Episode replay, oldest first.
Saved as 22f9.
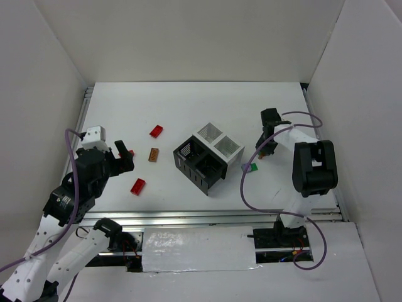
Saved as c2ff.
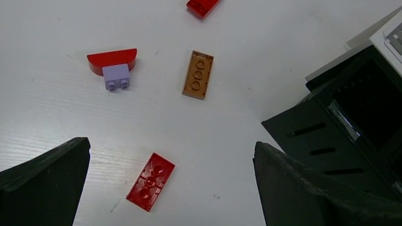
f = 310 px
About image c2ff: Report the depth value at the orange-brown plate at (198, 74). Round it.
Approximately 0.42 metres.
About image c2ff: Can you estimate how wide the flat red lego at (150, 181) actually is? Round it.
Approximately 0.03 metres.
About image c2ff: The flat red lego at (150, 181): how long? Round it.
Approximately 0.06 metres.
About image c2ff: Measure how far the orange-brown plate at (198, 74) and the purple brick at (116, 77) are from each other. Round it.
Approximately 0.11 metres.
